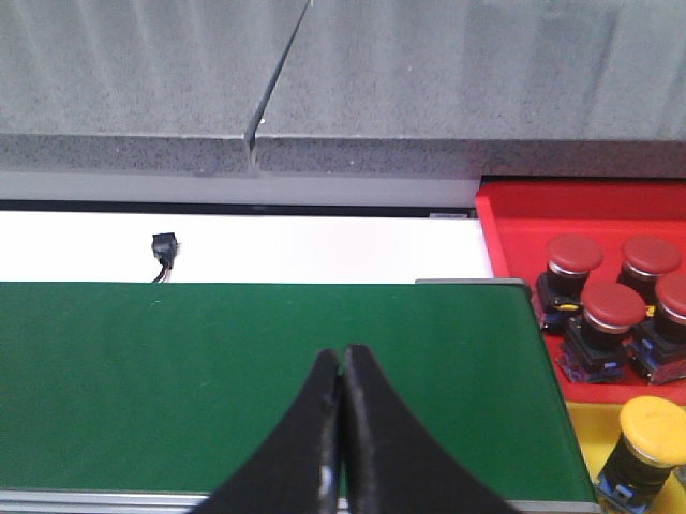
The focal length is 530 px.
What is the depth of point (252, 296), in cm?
36.1
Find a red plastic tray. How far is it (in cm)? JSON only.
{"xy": [522, 214], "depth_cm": 53.0}
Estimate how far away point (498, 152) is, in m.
0.48
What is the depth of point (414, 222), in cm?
53.7
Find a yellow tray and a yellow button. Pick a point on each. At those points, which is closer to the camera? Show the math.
Yellow tray: at (594, 420), depth ≈ 33.9 cm
Yellow button: at (654, 422), depth ≈ 27.2 cm
Depths: 27.2 < 33.9
Answer: yellow button
